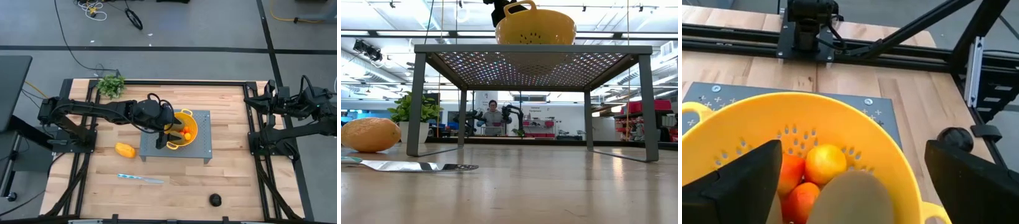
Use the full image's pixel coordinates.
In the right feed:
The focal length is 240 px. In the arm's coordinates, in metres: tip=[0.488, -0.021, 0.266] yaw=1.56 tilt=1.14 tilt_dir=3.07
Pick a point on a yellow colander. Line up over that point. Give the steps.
Yellow colander: pixel (704, 134)
Where the gripper would land: (840, 201)
Offset right in the image ≈ -0.088 m
Offset up in the image ≈ 0.035 m
Image right, in the arm's axes = (cos(yaw), sin(yaw)) = (cos(1.56), sin(1.56)) = (0.011, 1.000)
Image up, in the arm's axes = (-sin(yaw), cos(yaw)) = (-1.000, 0.011)
Move = offset right * image right + offset up * image up = -0.088 * (0.011, 1.000) + 0.035 * (-1.000, 0.011) = (-0.036, -0.088) m
Target = tip + move = (0.488, -0.021) + (-0.036, -0.088) = (0.452, -0.109) m
Length of the move = sqrt((-0.036)^2 + (-0.088)^2) = 0.095 m
Lined up already (within 0.02 m)? 0.095 >= 0.02, so no
